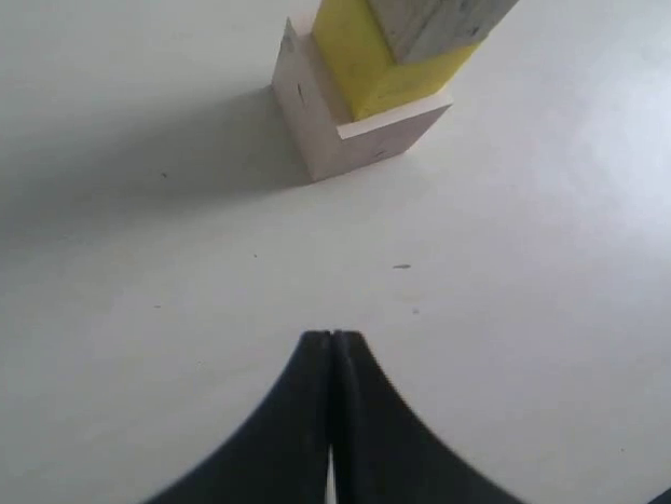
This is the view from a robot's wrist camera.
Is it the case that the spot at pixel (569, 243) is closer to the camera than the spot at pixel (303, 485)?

no

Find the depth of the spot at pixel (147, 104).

36.0 centimeters

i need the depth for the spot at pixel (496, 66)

44.3 centimeters

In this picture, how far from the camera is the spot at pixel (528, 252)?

40.9 centimeters

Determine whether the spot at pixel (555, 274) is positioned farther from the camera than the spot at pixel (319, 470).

yes

